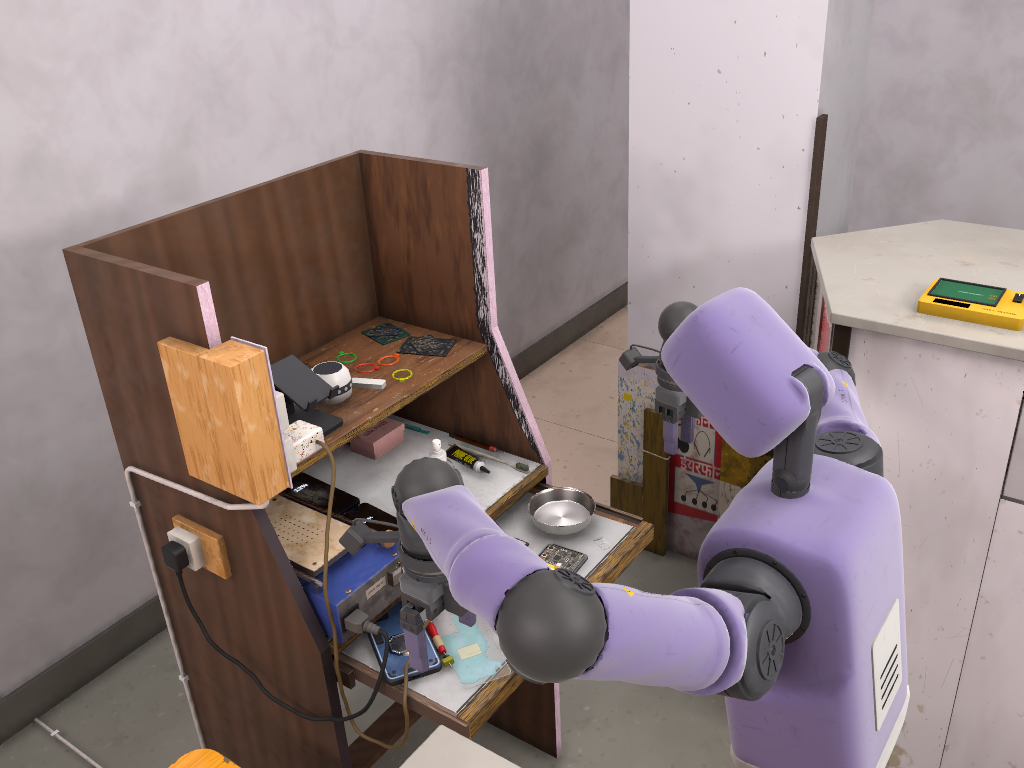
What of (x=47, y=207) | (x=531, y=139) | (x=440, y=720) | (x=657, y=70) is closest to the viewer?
(x=440, y=720)

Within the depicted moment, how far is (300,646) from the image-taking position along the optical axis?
1325 mm

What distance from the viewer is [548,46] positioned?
325.8 centimetres

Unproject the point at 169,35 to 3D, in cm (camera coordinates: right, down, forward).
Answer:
(-74.6, -75.9, 209.0)

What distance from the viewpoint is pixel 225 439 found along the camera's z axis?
1.176 metres

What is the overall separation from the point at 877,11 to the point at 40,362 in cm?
289.1

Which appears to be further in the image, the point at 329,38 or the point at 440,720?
the point at 329,38

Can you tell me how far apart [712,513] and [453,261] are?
1.203m

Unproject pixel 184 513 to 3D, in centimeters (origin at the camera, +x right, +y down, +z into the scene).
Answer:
(-46.6, 18.4, 136.5)

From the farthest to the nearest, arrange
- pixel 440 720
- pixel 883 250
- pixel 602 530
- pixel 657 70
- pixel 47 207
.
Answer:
pixel 657 70 > pixel 47 207 > pixel 883 250 > pixel 602 530 > pixel 440 720

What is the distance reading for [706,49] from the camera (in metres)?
2.007

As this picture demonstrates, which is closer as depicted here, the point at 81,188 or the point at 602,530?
the point at 602,530

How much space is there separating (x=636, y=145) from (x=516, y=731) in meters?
1.332

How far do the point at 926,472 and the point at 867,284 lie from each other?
32.5 cm

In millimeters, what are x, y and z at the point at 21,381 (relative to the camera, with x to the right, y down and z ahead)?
(-1021, -5, 1997)

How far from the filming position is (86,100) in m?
1.970

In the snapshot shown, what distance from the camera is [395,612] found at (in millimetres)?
1403

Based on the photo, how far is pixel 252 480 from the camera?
1.178 m

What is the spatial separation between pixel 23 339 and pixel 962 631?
1.879 m

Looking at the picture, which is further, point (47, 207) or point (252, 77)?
point (252, 77)

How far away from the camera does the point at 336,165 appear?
1.612m

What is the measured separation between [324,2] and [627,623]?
2115 mm

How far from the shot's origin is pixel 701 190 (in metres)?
2.145
